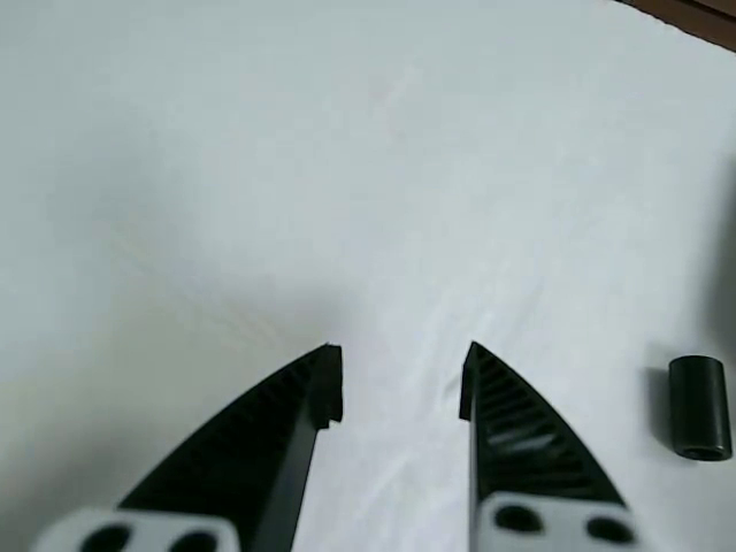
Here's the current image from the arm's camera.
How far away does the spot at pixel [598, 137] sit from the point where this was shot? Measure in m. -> 0.275
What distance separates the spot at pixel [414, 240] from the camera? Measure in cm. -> 22.8
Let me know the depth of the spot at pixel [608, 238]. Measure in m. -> 0.240
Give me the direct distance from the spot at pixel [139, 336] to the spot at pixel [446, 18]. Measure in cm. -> 25.3
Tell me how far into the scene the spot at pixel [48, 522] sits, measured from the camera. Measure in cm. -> 15.9
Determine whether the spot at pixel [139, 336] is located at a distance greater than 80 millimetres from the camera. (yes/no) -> yes
